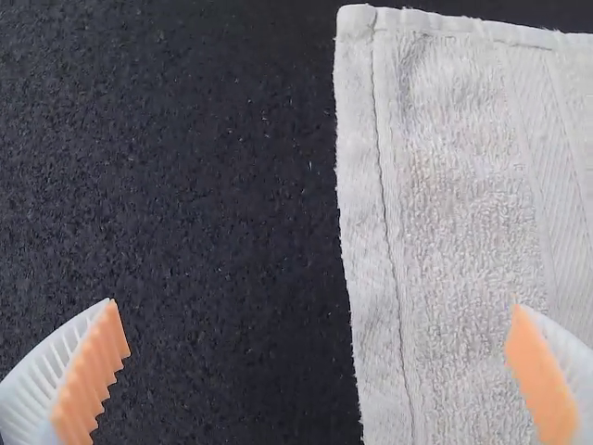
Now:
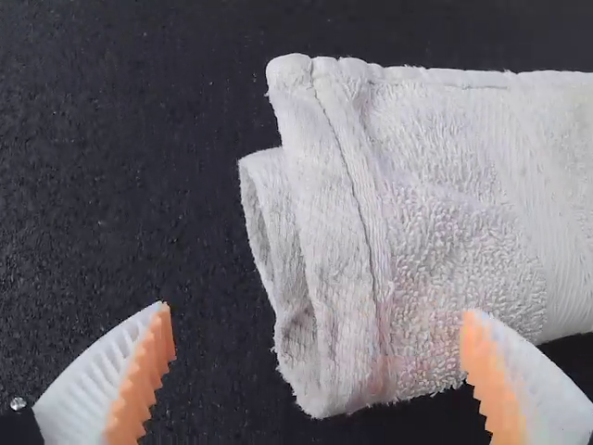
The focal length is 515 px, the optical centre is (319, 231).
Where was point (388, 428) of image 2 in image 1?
out of view
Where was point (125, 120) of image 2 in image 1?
out of view
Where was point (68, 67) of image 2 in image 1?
out of view
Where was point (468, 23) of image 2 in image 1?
out of view
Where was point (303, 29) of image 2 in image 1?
out of view
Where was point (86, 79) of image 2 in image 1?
out of view
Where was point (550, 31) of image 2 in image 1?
out of view
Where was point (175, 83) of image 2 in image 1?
out of view
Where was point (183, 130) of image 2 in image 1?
out of view
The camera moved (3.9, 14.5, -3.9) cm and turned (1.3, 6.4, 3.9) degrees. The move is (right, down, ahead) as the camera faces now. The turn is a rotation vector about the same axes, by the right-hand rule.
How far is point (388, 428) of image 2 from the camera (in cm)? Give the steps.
Match in image 1: out of view, so can't triangulate
Estimated depth ~ 14.8 cm
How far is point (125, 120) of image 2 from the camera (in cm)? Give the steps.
Match in image 1: out of view, so can't triangulate
Estimated depth ~ 16.3 cm
